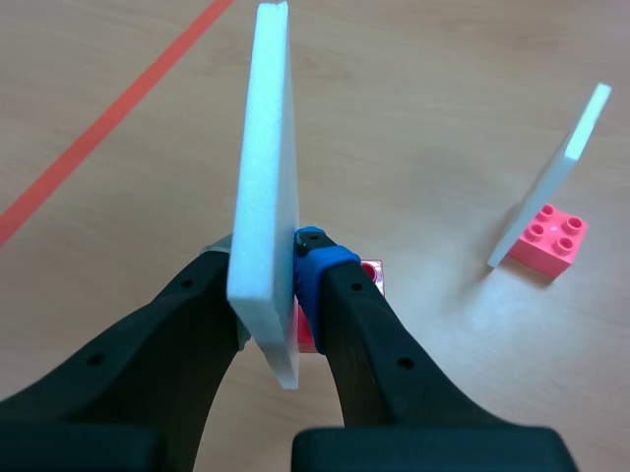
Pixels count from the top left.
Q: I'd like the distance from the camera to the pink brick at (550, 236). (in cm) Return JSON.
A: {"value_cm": 21.2}
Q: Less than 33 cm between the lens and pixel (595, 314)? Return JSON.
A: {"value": true}
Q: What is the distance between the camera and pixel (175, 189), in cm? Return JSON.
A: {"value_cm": 27.5}
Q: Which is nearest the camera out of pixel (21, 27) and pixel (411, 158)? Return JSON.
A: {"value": "pixel (411, 158)"}
